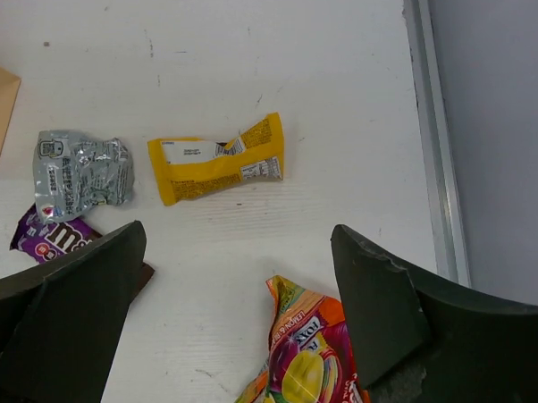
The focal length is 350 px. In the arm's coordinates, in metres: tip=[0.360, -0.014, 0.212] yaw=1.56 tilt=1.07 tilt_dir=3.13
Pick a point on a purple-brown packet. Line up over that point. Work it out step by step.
Purple-brown packet: pixel (50, 241)
Where the gripper would land: (245, 247)
Gap right in the image ≈ -0.181 m
Gap up in the image ≈ 0.002 m
Image right, in the arm's axes = (cos(yaw), sin(yaw)) = (cos(1.56), sin(1.56)) = (0.011, 1.000)
Image up, in the arm's axes = (-sin(yaw), cos(yaw)) = (-1.000, 0.011)
Move = gap right · image right + gap up · image up = -0.181 · (0.011, 1.000) + 0.002 · (-1.000, 0.011) = (-0.004, -0.181) m
Goal = tip + move = (0.360, -0.014) + (-0.004, -0.181) = (0.356, -0.195) m
Distance to move = √((-0.004)² + (-0.181)²) = 0.181 m
Lined up to begin with (within 0.02 m)? 0.181 ≥ 0.02, so no
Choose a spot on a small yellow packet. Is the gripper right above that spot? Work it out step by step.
Small yellow packet: pixel (191, 166)
Where the gripper would land: (245, 247)
Gap right in the image ≈ -0.051 m
Gap up in the image ≈ 0.072 m
Image right, in the arm's axes = (cos(yaw), sin(yaw)) = (cos(1.56), sin(1.56)) = (0.011, 1.000)
Image up, in the arm's axes = (-sin(yaw), cos(yaw)) = (-1.000, 0.011)
Move = gap right · image right + gap up · image up = -0.051 · (0.011, 1.000) + 0.072 · (-1.000, 0.011) = (-0.073, -0.050) m
Goal = tip + move = (0.360, -0.014) + (-0.073, -0.050) = (0.287, -0.064) m
Distance to move = √((-0.073)² + (-0.050)²) = 0.088 m
Lined up (within 0.02 m)? 0.088 ≥ 0.02, so no
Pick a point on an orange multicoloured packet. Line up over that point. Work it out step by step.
Orange multicoloured packet: pixel (308, 367)
Where the gripper would land: (245, 247)
Gap right in the image ≈ 0.053 m
Gap up in the image ≈ -0.097 m
Image right, in the arm's axes = (cos(yaw), sin(yaw)) = (cos(1.56), sin(1.56)) = (0.011, 1.000)
Image up, in the arm's axes = (-sin(yaw), cos(yaw)) = (-1.000, 0.011)
Move = gap right · image right + gap up · image up = 0.053 · (0.011, 1.000) + (-0.097) · (-1.000, 0.011) = (0.098, 0.052) m
Goal = tip + move = (0.360, -0.014) + (0.098, 0.052) = (0.458, 0.038) m
Distance to move = √(0.098² + 0.052²) = 0.111 m
Lined up to begin with (within 0.02 m)? 0.111 ≥ 0.02, so no
